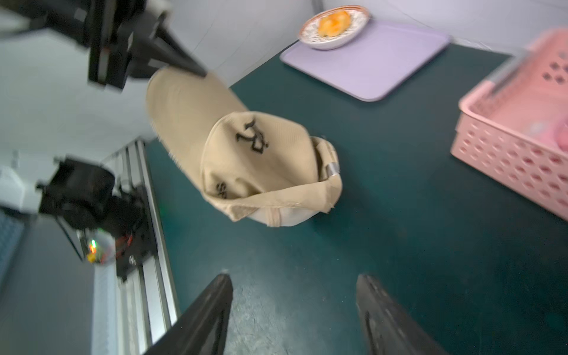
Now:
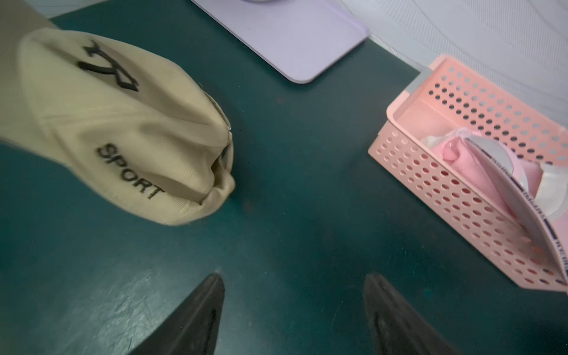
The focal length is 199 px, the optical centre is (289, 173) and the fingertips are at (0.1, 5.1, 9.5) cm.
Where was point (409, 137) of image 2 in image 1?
[495, 127]
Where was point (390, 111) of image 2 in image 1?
[464, 104]
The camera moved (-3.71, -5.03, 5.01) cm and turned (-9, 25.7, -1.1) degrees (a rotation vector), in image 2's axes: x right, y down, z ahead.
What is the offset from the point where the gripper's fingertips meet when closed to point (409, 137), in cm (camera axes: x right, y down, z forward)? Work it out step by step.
In image 1: (495, 127)
Lens distortion: small
Without the rotation = (495, 127) rotated by (9, -25.7, 1.1) degrees = (368, 112)
Parallax in x = 368 - 409 = -41 px
Pixels from centre = 368 - 289 = 79 px
Depth = (focal length · move right - pixels from centre · move ahead) / parallax = (199 · (-3.71) - 79 · 5.01) / (-41) = (-738.29 - 395.79) / (-41) = -1134.08 / (-41) = 27.7 cm
Right of the camera ≈ 16.6 cm
Down from the camera ≈ -4.6 cm
Offset = (right, down, depth) - fingertips = (16.6, -4.6, 27.7) - (0.1, 5.1, 9.5) = (16.5, -9.7, 18.2) cm
Would the fingertips close on that exact spot? no
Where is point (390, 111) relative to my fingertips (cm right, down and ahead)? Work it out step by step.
In image 1: (464, 104)
Lens distortion: small
Without the rotation = (464, 104) rotated by (9, -25.7, 1.1) degrees = (351, 89)
Parallax in x = 351 - 390 = -39 px
Pixels from centre = 351 - 289 = 62 px
Depth = (focal length · move right - pixels from centre · move ahead) / parallax = (199 · (-3.71) - 62 · 5.01) / (-39) = (-738.29 - 310.62) / (-39) = -1048.91 / (-39) = 26.9 cm
Right of the camera ≈ 13.5 cm
Down from the camera ≈ -7.7 cm
Offset = (right, down, depth) - fingertips = (13.5, -7.7, 26.9) - (0.1, 5.1, 9.5) = (13.4, -12.8, 17.4) cm
Would the fingertips close on that exact spot? no
